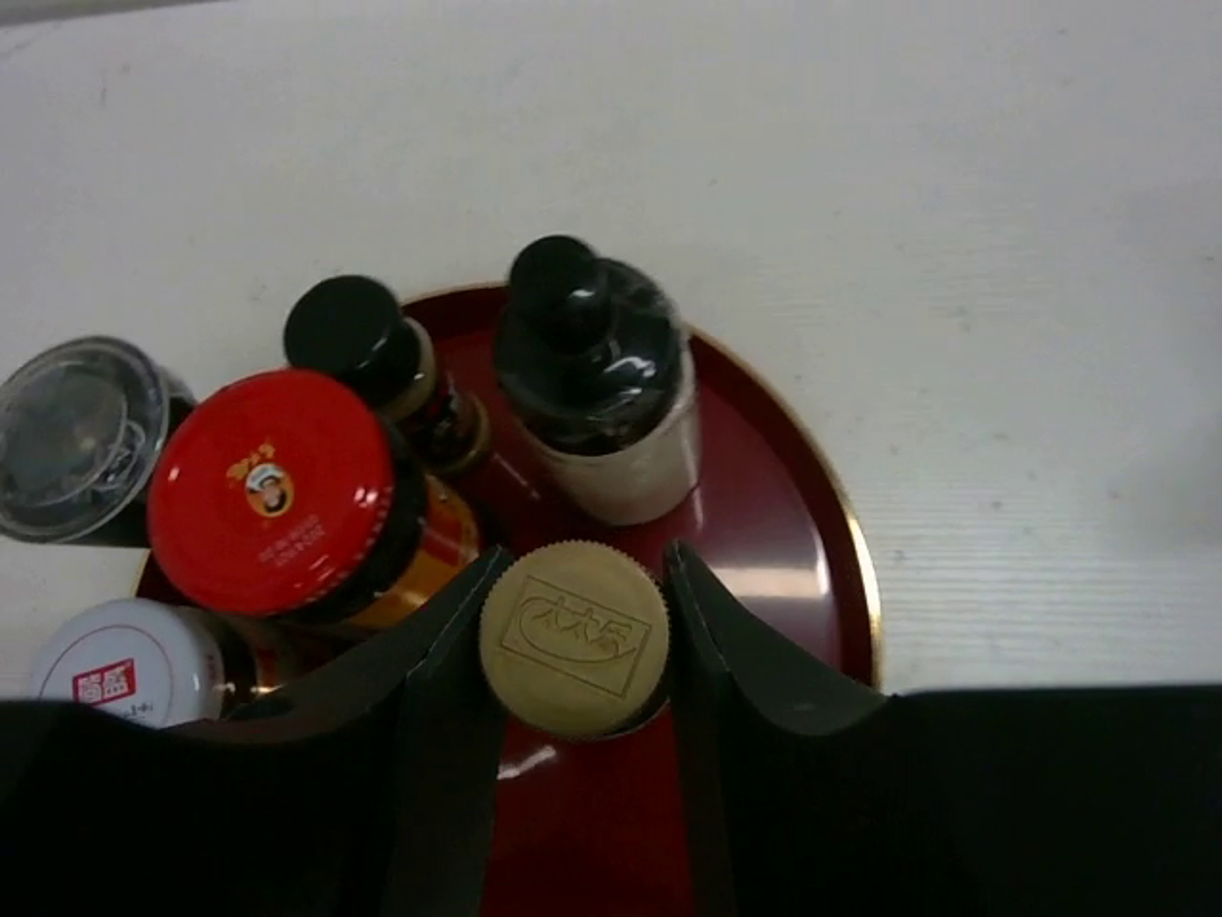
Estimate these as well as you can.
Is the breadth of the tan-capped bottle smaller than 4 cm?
yes
